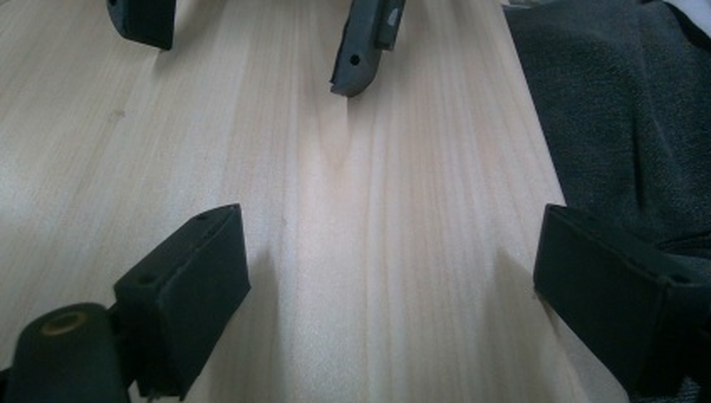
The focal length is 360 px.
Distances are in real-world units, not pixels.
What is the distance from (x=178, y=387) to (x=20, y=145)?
0.112 metres

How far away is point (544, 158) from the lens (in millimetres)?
126

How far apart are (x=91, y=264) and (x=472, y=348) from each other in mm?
107

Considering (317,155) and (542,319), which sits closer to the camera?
(542,319)

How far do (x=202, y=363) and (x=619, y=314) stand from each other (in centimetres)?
7.9

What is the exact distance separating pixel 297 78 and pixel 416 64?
4.8 cm

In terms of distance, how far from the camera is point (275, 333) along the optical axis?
9.4cm

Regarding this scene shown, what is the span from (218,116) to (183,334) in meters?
0.088

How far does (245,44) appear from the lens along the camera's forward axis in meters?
0.150

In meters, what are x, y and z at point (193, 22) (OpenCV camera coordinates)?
(-0.069, -0.077, 0.156)

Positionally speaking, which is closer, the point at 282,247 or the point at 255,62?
the point at 282,247

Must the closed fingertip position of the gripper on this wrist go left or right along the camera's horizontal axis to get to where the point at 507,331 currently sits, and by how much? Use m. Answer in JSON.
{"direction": "right", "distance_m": 0.030}

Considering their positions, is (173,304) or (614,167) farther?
(614,167)

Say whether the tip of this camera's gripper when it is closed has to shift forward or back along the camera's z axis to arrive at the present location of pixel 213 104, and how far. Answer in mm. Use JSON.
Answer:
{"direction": "forward", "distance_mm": 20}

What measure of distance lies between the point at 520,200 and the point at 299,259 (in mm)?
73

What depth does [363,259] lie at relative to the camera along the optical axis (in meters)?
0.105

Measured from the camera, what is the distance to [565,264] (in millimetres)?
79

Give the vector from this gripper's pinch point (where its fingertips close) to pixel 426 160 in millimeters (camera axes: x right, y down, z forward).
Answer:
(14, -20, 11)

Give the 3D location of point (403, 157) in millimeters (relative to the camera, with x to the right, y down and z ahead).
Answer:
(17, -15, 124)

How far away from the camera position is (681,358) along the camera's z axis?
0.060 m

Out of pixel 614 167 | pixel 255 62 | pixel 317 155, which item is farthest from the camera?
pixel 614 167

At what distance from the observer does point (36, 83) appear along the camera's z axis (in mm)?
135

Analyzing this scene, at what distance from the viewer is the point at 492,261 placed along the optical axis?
10.6cm

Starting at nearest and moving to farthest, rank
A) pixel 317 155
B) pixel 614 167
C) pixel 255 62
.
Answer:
pixel 317 155
pixel 255 62
pixel 614 167

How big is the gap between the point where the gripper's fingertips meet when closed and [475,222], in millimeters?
27

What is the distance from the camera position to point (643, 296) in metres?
0.061

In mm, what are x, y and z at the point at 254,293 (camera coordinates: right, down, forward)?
(-27, 25, 99)
